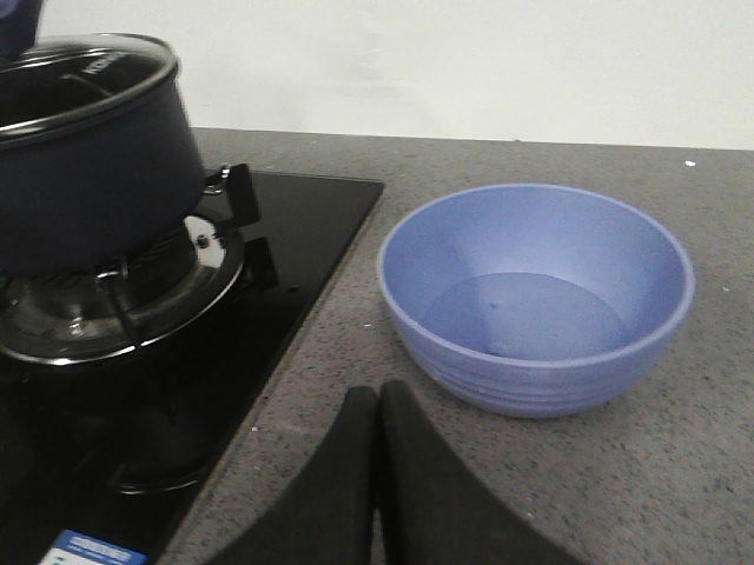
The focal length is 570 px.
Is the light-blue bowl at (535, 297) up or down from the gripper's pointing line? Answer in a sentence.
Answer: To aim directly at the light-blue bowl at (535, 297), the end effector must shift, in its own frame, down.
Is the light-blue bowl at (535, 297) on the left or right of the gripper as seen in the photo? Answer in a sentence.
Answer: Horizontally, the light-blue bowl at (535, 297) is offset from the gripper to the right.
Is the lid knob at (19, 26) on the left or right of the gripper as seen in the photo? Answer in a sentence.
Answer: Horizontally, the lid knob at (19, 26) is offset from the gripper to the left.
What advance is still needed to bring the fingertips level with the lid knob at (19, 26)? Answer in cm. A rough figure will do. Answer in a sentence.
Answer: The forward distance from the fingertips along the approach axis to the lid knob at (19, 26) is 26 cm.
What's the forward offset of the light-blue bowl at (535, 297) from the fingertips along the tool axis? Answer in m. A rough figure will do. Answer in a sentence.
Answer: To be level with the light-blue bowl at (535, 297), the gripper must still advance 0.23 m.
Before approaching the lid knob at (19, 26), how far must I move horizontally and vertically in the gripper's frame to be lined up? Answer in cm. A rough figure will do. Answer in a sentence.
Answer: The alignment correction needed for the lid knob at (19, 26) in gripper coordinates is 20 cm to the left and 8 cm up.
